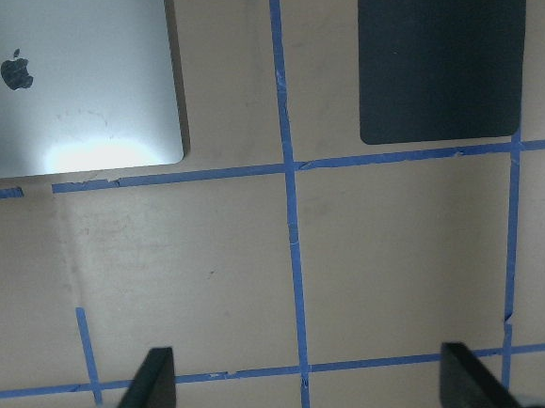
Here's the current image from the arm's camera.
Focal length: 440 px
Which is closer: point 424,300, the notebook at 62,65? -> The notebook at 62,65
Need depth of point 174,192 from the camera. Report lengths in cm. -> 46.4 cm
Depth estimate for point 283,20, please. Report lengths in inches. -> 16.6 in
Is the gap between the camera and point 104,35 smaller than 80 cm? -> Yes
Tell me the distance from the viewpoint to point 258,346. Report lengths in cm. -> 51.0 cm
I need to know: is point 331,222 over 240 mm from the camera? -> Yes
